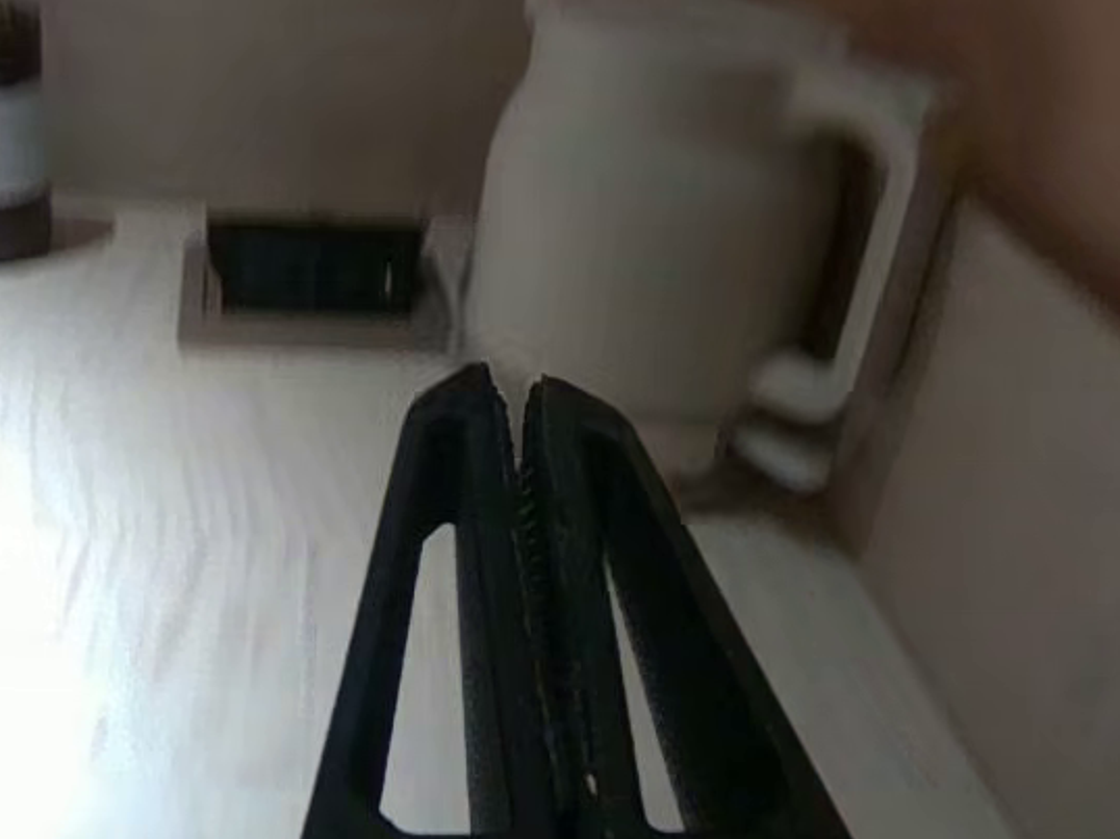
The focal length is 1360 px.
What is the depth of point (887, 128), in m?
0.447
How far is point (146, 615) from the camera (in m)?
0.475
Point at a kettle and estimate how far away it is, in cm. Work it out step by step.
Position in the image: (650, 252)
Edge pixels: (484, 187), (920, 279)
Apparent size = √((920 - 484)² + (279 - 187)²) = 446 px
Physical size ≈ 17.3 cm
Depth = focal length · physical size / apparent size = 1360 · 17.3 / 446 = 52.8 cm
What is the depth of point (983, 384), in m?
0.446
